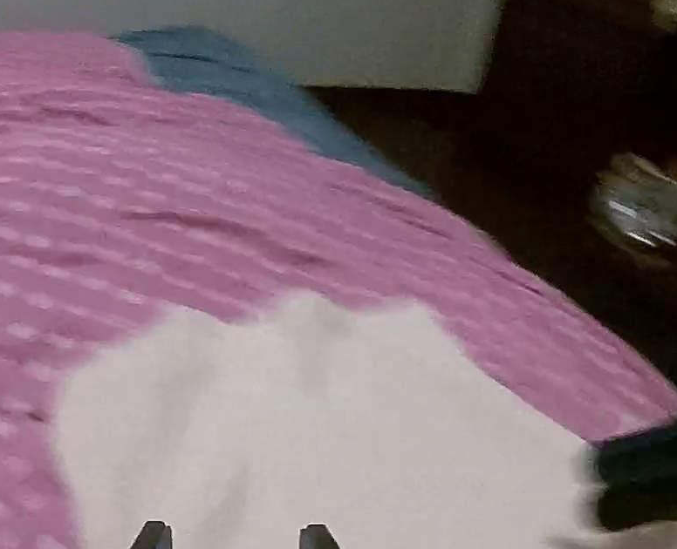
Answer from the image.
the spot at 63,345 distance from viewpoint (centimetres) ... 33.5
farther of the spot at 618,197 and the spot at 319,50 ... spot at 319,50
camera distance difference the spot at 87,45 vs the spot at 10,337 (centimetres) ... 71.2
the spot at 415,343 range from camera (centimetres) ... 40.6
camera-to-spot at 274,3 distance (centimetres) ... 226.1
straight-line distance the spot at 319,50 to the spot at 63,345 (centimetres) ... 233.8
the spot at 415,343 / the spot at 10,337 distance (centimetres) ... 24.3
